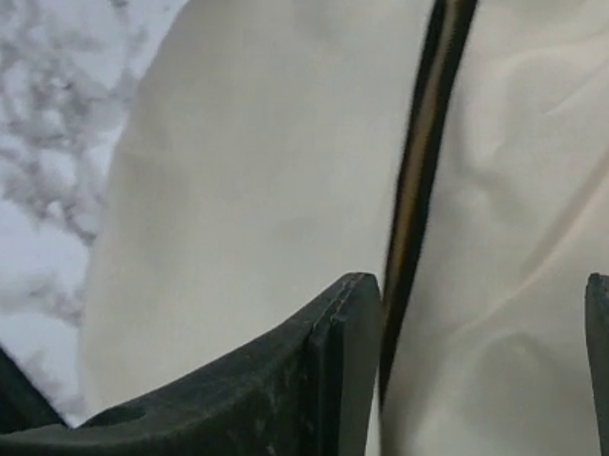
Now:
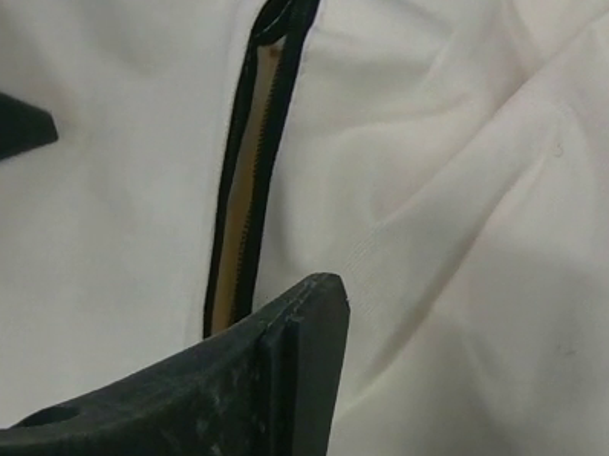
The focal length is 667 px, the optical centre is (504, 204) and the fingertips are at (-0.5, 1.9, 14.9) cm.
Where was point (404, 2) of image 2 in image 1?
out of view
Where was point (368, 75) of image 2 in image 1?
[533, 14]
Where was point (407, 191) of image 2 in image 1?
[569, 94]
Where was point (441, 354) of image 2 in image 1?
[604, 230]
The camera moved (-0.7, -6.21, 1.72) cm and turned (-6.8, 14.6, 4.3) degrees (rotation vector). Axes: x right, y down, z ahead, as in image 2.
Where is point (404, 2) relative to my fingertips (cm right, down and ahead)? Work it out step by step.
Same point in image 1: out of view, so can't triangulate
Estimated depth ≈ 25.0 cm
Right of the camera = (x − centre x) × depth ÷ focal length = (404 − 504) × 25.0 ÷ 667 = -3.7 cm
Down from the camera = (y − centre y) × depth ÷ focal length = (2 − 204) × 25.0 ÷ 667 = -7.6 cm
Offset = (right, down, depth) − fingertips = (-3.7, -7.6, 25.0) − (-0.5, 1.9, 14.9) = (-3.2, -9.5, 10.1) cm
Would closing now pinch that exact spot? no
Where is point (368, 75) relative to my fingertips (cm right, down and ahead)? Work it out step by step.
Same point in image 1: (533, 14)
Lens distortion: small
Without the rotation = (533, 14) rotated by (6.8, -14.6, -4.3) degrees = (340, -77)
Shift in y = -77 − 75 = -152 px
Pixels from centre = -77 − 204 = -281 px
Depth = (focal length × move down − pixels from centre × move ahead) ÷ shift = (667 × (-6.21) − (-281) × 1.72) ÷ (-152) = (-4142.07 − (-483.32)) ÷ (-152) = -3658.75 ÷ (-152) = 24.1 cm
Right of the camera = (x − centre x) × depth ÷ focal length = (368 − 504) × 24.1 ÷ 667 = -4.9 cm
Down from the camera = (y − centre y) × depth ÷ focal length = (75 − 204) × 24.1 ÷ 667 = -4.7 cm
Offset = (right, down, depth) − fingertips = (-4.9, -4.7, 24.1) − (-0.5, 1.9, 14.9) = (-4.4, -6.6, 9.2) cm
Would closing now pinch that exact spot? no
